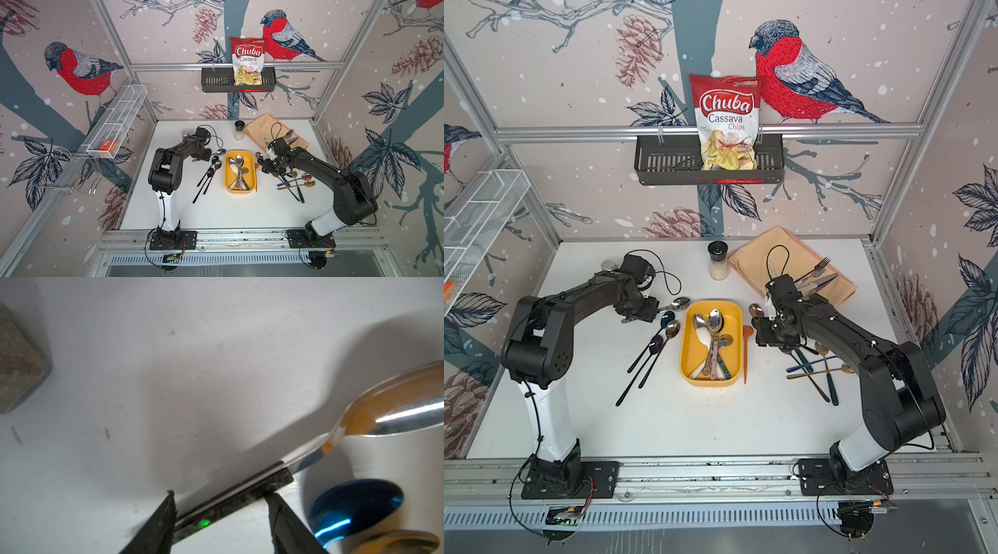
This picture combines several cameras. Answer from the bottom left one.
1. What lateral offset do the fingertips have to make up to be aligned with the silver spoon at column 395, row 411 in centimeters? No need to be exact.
9 right
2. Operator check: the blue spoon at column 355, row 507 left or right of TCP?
right
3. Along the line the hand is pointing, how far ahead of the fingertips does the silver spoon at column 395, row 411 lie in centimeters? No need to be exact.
1
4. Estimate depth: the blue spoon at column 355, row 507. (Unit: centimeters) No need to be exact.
8
